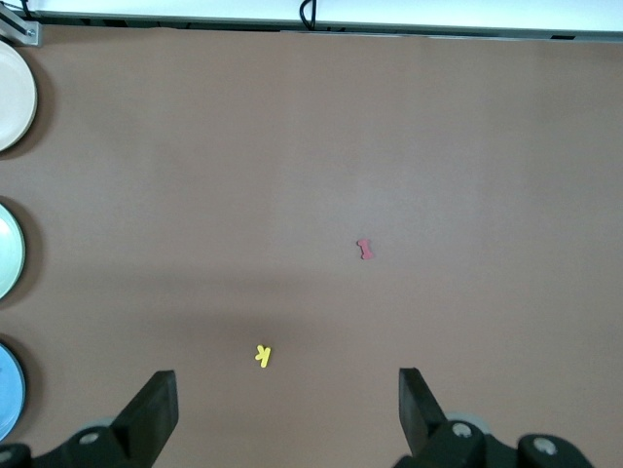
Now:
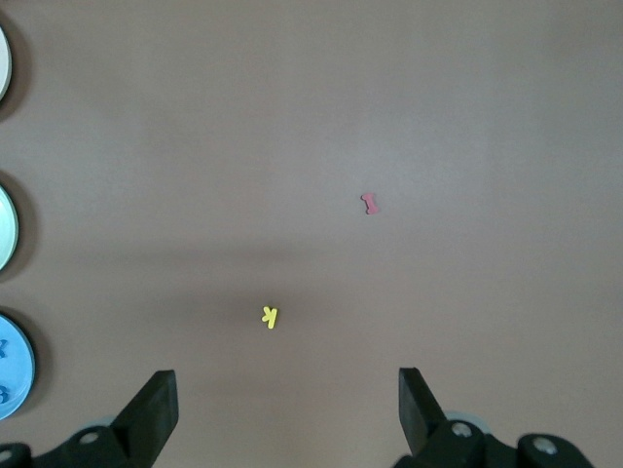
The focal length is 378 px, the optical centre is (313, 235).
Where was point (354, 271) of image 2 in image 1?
[348, 314]
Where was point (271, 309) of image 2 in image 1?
[264, 348]
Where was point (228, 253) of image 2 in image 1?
[226, 290]
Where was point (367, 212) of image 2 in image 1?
[362, 257]
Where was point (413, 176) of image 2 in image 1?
[406, 225]
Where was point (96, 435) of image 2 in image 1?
on the gripper
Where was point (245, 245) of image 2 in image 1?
[243, 283]
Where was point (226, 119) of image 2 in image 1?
[232, 163]
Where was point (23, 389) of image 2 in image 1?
[10, 419]
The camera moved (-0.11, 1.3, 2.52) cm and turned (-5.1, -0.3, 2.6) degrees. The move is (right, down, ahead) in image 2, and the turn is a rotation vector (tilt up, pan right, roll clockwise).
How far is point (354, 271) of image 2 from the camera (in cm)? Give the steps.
In image 1: (348, 314)
Lens distortion: small
Without the rotation = (348, 314) rotated by (5.1, 0.3, -2.6) degrees = (352, 278)
Shift in y = 278 - 271 = 7 px, too small to triangulate
Estimated depth ≈ 60.3 cm
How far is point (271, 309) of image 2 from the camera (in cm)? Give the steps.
In image 1: (264, 348)
Lens distortion: small
Without the rotation = (264, 348) rotated by (5.1, 0.3, -2.6) degrees = (271, 314)
Shift in y = 314 - 309 = 5 px, too small to triangulate
Estimated depth ≈ 61.3 cm
